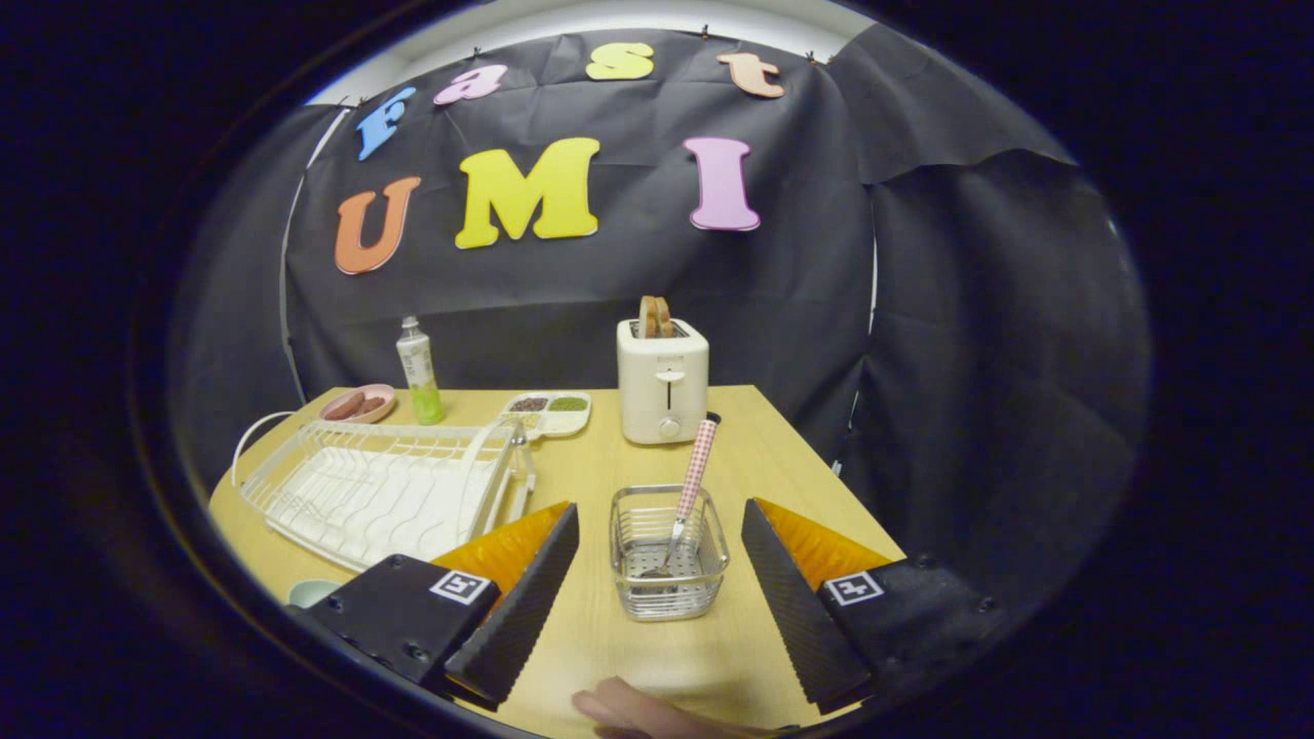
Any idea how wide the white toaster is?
~0.119 m
